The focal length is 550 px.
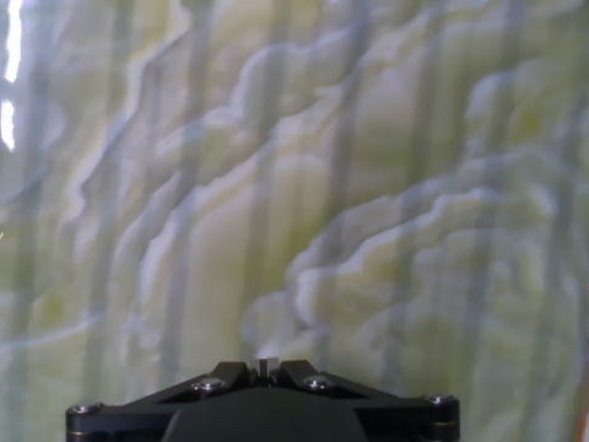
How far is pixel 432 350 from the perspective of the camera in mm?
298

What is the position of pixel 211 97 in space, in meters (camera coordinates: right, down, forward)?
(-0.042, -0.063, 0.282)

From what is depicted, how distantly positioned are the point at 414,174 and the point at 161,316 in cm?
15.2

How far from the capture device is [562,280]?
0.977 feet

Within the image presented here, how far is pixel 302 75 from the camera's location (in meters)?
0.283

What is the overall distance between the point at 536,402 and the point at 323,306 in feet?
0.412

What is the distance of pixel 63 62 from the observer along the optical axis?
10.93 inches

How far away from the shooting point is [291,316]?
29.4 cm

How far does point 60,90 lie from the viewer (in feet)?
0.914

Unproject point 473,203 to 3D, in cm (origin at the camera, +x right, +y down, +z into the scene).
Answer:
(9.3, -0.9, 29.2)

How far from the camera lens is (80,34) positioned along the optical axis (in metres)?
0.277

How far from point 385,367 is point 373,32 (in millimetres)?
174

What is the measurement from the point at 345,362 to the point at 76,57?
211mm

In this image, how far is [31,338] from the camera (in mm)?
289

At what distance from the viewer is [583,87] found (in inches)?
11.41

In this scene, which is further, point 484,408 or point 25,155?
point 484,408

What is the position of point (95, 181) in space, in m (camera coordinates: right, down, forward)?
(-0.103, -0.021, 0.283)

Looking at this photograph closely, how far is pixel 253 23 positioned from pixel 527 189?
0.165 m

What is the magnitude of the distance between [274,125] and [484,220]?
0.393 feet
